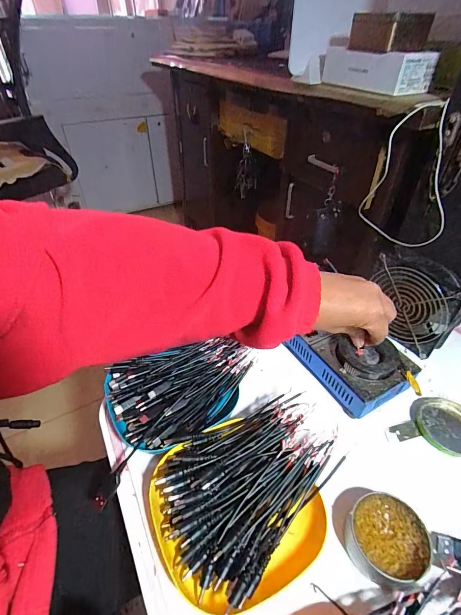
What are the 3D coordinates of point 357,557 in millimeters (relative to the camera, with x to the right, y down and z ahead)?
(110, 216, 280)

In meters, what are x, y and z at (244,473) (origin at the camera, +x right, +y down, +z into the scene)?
(0.013, 0.152, 0.295)

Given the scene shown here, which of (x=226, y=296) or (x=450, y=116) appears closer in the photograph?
(x=226, y=296)

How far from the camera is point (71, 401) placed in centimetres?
93.3

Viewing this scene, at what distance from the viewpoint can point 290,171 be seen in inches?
33.63

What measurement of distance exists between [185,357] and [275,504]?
0.183 m

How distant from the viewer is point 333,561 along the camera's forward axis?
27.9 centimetres

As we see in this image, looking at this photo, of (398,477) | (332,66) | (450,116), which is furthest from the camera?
(332,66)

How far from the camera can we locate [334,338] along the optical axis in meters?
0.415

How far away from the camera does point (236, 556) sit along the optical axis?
0.258m

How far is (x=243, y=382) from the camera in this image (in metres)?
0.402

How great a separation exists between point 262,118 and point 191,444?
0.926 meters

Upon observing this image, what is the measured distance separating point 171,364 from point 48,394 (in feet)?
2.332

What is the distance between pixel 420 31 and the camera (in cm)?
52.0

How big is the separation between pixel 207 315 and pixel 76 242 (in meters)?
0.128

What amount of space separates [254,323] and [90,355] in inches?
6.31

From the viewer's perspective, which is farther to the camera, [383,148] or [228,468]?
[383,148]

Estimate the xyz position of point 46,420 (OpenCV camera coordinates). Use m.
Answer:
(-0.516, 0.318, 0.909)

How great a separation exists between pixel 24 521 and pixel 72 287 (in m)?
0.265

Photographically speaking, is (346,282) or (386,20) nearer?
(346,282)

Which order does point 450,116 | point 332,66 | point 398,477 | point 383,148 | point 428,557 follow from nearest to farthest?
point 428,557 → point 398,477 → point 450,116 → point 383,148 → point 332,66

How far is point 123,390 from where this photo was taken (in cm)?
35.6

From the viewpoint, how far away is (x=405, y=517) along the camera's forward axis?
11.29 inches
